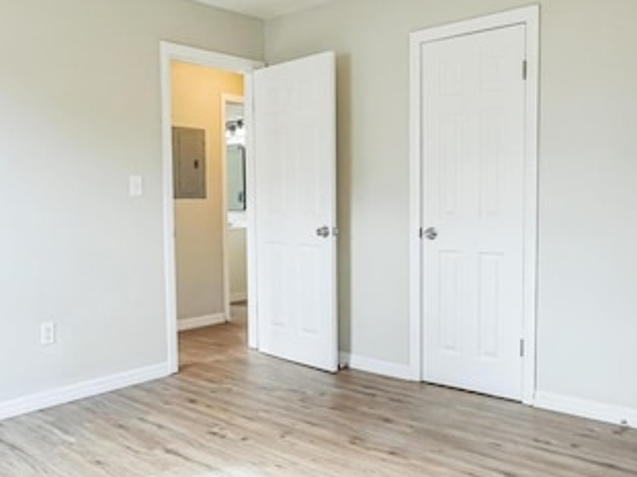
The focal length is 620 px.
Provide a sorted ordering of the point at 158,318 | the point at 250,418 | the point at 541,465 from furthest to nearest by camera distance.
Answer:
1. the point at 158,318
2. the point at 250,418
3. the point at 541,465

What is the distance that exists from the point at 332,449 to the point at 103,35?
2.71 metres

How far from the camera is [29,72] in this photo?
3.32 metres

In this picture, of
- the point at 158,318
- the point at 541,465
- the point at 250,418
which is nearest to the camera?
the point at 541,465

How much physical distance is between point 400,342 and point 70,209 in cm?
226

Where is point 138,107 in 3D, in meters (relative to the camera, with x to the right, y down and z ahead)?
(-1.18, -0.85, 3.87)

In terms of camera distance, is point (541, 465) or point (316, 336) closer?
point (541, 465)

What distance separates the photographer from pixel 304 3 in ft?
14.1

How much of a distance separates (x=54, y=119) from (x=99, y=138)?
31 cm

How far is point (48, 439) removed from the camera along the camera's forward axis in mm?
3128

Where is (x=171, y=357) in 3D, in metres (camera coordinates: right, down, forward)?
(-1.01, 0.79, 4.20)

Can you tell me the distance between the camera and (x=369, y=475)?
280 centimetres

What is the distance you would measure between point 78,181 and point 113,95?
1.94 ft

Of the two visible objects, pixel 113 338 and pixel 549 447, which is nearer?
pixel 549 447

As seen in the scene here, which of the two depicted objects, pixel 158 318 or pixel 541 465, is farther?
pixel 158 318

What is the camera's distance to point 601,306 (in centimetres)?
338

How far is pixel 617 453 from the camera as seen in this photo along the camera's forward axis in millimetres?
3053

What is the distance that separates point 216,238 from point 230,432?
8.98 ft

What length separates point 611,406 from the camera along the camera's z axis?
3404 mm

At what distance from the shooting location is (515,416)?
3.51 meters

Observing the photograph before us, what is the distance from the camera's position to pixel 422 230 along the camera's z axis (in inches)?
157

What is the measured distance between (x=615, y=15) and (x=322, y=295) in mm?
2441

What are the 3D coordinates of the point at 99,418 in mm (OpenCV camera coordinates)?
(-1206, 973, 3411)
